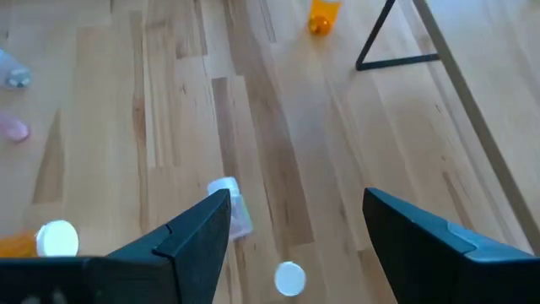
> Should an alarm that triggers when the white cap located at (56, 239) is right of the gripper in the camera view stay silent?
yes
> Were the white cap located at (56, 239) dragged directly away from the gripper, would it drift right or left in this view?
left
> If the yellow bottle located at (323, 17) and the white cap located at (56, 239) were towed in a line straight toward the camera, would the yellow bottle located at (323, 17) be in front?
no
